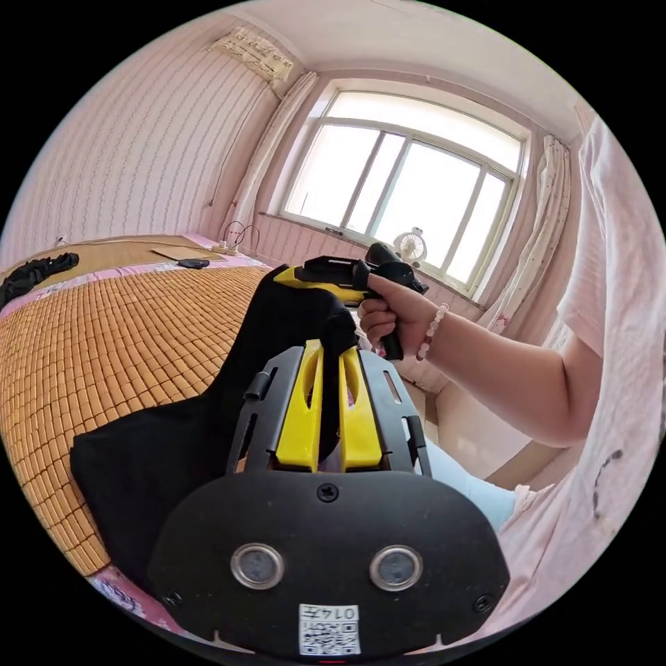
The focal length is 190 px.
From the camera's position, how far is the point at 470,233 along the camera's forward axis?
53.05 inches

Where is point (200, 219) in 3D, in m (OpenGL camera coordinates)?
(-1.247, 1.112, -1.332)

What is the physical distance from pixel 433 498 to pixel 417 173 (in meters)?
2.102

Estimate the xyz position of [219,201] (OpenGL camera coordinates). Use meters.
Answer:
(-1.097, 1.305, -1.361)

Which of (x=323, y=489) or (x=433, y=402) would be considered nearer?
(x=323, y=489)

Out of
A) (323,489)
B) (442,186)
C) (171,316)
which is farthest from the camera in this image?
(442,186)

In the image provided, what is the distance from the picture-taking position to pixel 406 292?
22.1 cm

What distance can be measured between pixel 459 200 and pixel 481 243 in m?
0.439

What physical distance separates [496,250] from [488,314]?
23.04 inches

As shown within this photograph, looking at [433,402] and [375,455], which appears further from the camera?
[433,402]

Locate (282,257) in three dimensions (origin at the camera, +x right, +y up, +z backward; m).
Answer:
(-0.544, 0.837, -1.815)

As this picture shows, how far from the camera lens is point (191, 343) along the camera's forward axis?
15.10 inches

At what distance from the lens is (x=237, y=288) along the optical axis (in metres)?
0.762

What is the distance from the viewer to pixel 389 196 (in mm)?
1442

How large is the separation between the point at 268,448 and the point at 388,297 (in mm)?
207

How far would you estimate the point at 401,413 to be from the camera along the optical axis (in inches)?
2.99

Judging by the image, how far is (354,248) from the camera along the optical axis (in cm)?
161.8

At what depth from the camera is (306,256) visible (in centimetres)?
175.6

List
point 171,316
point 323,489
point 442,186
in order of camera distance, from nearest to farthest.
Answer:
point 323,489
point 171,316
point 442,186

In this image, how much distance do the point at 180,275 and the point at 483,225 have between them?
2.223 meters

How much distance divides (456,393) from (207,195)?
9.167 ft

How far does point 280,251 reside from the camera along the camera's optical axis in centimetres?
179.7

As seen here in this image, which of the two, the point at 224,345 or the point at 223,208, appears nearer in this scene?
the point at 224,345
